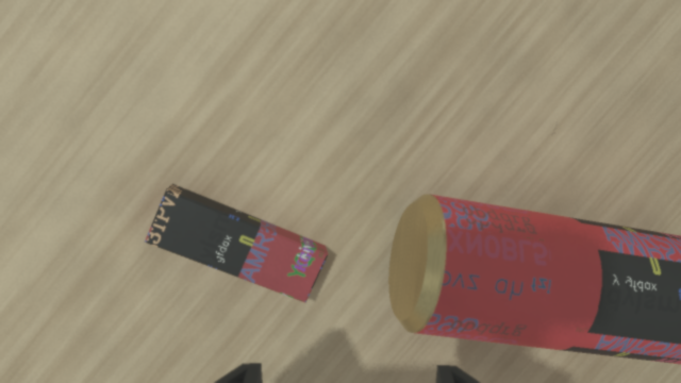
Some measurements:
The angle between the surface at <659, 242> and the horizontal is 68°.
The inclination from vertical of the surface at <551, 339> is 52°.
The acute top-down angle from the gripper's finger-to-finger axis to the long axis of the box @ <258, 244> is 25°.
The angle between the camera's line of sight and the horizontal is 77°.
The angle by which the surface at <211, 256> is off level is 0°.
